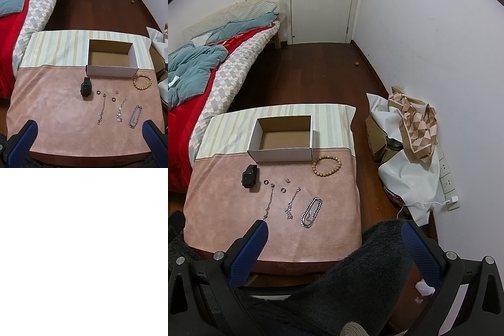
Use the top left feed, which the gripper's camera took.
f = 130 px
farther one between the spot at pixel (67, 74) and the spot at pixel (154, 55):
the spot at pixel (154, 55)
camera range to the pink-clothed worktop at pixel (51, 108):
415 mm
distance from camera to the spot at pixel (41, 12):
638 mm
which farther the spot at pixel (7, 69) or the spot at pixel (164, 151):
the spot at pixel (7, 69)
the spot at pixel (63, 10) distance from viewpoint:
1340 mm
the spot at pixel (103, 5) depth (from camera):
1400 mm
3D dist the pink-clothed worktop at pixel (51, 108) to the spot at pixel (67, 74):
139 mm
